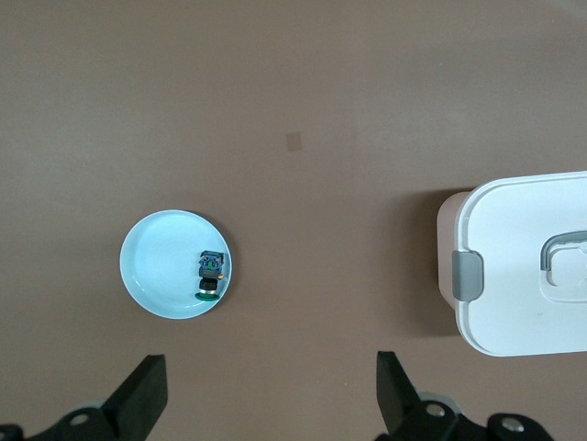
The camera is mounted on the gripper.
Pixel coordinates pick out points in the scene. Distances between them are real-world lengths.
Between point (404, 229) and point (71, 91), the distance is 58.7 centimeters.
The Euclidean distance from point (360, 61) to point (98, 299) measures 59.4 centimeters.
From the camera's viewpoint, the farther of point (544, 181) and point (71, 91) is point (71, 91).
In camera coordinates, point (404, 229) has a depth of 60.0 centimeters.
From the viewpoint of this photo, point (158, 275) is 60.4 centimeters away.
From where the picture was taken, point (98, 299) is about 61.2 centimeters away.
